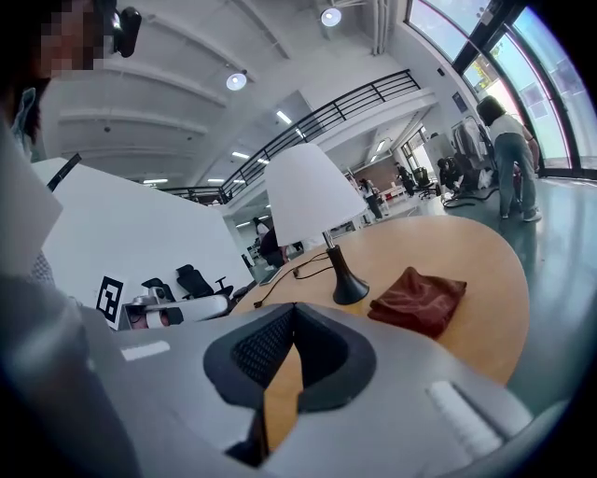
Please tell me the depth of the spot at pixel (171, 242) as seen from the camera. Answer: ~1826 millimetres
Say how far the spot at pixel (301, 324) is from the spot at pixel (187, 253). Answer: ~2689 millimetres
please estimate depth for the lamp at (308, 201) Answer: ~218 millimetres
